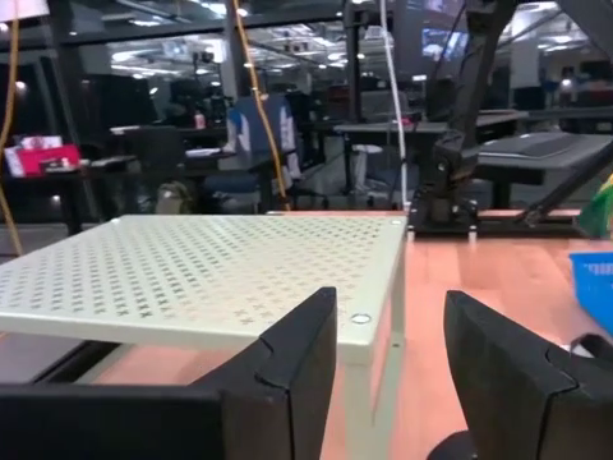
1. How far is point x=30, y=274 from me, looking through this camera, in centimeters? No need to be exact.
32
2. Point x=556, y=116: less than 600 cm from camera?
Yes
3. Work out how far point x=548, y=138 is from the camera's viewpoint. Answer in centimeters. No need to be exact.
100
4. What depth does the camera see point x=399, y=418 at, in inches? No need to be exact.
12
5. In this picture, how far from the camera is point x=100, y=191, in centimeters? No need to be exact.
258
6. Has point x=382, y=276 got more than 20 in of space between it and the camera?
No
